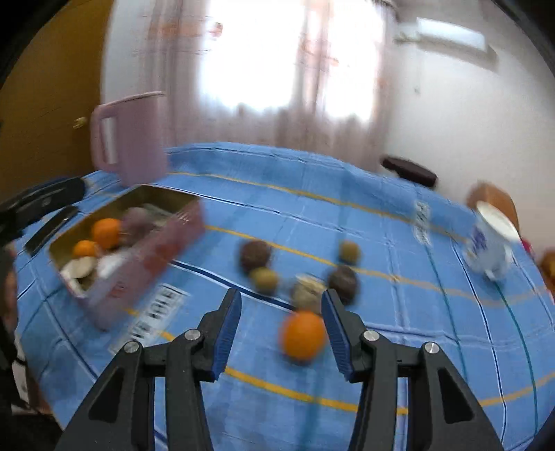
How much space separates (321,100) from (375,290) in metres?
1.565

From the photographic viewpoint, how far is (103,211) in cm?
23.2

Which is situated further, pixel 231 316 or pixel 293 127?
pixel 293 127

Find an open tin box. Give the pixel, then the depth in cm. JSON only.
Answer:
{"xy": [114, 301], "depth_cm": 14.4}

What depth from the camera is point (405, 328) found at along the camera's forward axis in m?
0.171

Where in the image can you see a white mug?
(491,243)

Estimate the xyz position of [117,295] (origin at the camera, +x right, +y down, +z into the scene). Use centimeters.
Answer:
(-14.8, 5.1, 14.8)

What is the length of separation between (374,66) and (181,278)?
2.317 meters

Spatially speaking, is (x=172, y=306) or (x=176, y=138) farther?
(x=176, y=138)

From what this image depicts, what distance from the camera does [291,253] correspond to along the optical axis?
25.6cm

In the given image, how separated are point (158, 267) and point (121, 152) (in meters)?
0.347

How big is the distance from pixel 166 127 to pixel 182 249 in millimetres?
937

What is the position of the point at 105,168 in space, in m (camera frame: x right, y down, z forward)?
(-0.390, -0.158, 0.337)

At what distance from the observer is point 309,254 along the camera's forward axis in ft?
0.849

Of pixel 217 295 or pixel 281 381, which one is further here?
pixel 217 295

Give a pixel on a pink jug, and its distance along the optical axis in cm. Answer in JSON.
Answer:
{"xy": [129, 139], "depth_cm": 33.9}

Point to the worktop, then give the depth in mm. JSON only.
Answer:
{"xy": [417, 315], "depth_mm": 182}

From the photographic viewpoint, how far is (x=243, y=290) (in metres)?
0.204

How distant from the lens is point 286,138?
135.4 centimetres

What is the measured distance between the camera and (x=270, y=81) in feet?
3.471

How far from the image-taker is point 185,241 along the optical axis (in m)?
0.237
